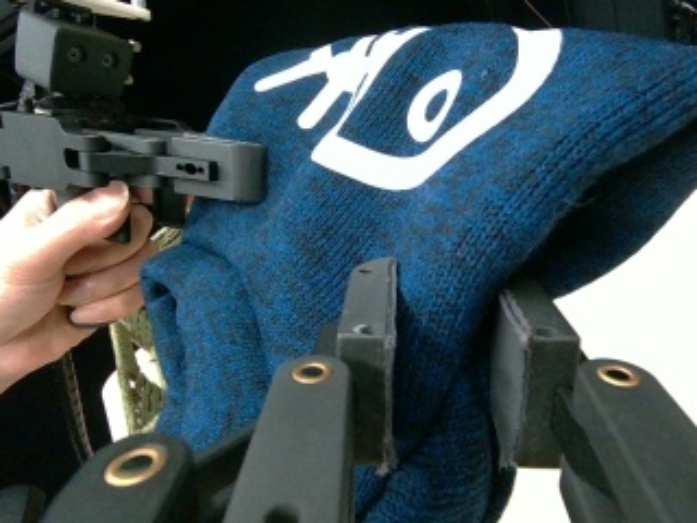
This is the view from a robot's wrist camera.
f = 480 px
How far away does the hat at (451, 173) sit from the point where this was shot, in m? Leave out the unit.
0.092
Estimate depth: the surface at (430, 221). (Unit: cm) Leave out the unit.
9.1
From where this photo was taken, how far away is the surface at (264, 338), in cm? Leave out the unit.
15.0
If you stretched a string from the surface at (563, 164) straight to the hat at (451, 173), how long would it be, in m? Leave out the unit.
0.024
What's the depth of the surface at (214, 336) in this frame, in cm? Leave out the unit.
15.8
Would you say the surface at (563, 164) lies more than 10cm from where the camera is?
No
